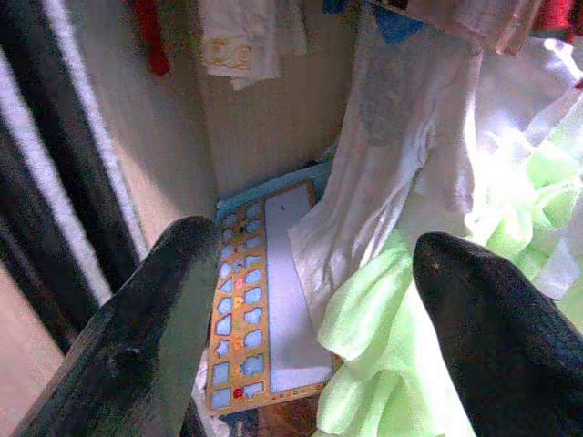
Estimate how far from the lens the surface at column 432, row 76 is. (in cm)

33.0cm, roughly.

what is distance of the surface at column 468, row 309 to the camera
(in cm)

7.6cm, roughly.

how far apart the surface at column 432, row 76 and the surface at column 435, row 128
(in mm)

Roughly 47mm.

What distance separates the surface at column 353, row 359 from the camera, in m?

Roughly 0.388m.

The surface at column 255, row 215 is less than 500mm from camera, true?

no

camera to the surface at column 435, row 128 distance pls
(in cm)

Depth: 33.1cm.

